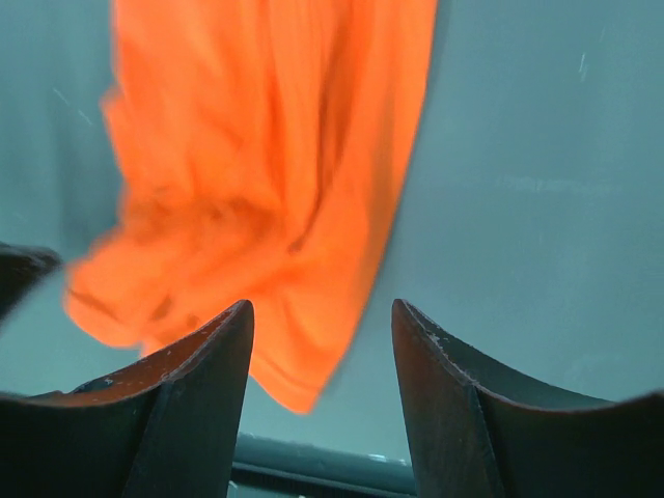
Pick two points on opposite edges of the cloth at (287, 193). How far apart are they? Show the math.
True size: about 17.5 cm
Edges: (119, 166), (396, 211)
Size in the image = sqrt((396 - 119)^2 + (211 - 166)^2) = 281 px
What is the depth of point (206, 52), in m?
0.23
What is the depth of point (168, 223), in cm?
24.6
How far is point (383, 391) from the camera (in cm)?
25.2
